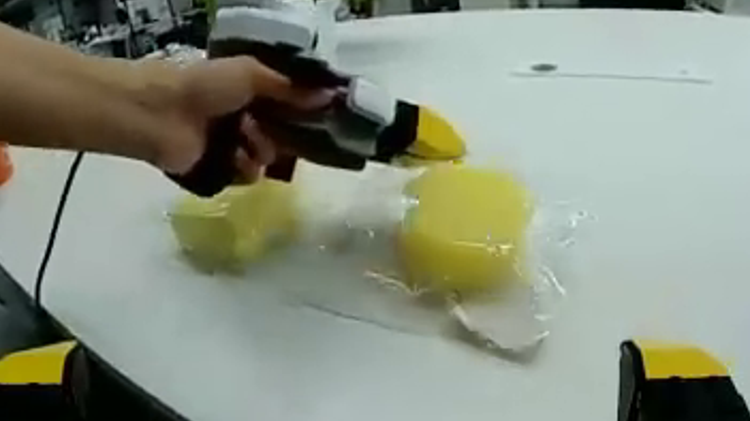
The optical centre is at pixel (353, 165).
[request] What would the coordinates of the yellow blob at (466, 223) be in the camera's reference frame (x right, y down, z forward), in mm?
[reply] [64, 41, 246]
